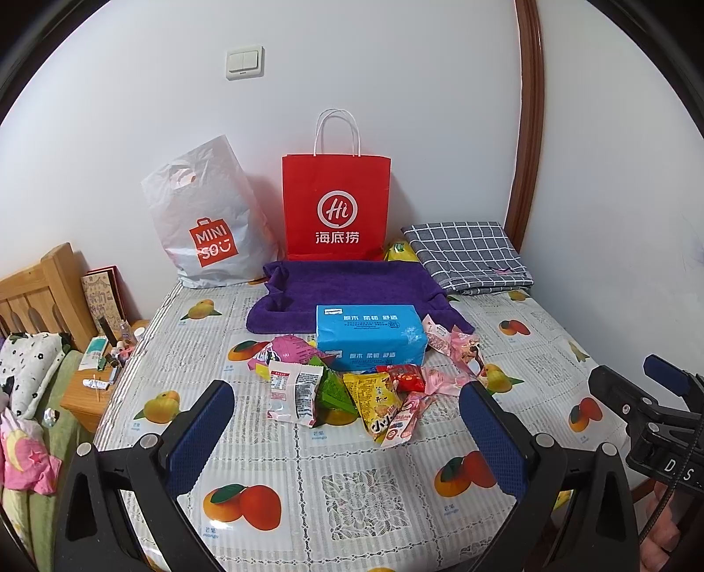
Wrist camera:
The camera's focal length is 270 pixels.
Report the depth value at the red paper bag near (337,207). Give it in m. approximately 0.541 m
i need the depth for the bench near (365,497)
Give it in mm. approximately 224 mm
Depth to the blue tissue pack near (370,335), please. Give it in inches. approximately 14.1 in
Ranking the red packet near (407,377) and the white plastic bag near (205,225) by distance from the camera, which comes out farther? the white plastic bag
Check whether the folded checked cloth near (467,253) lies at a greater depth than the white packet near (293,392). yes
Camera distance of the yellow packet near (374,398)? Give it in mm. approximately 278 mm
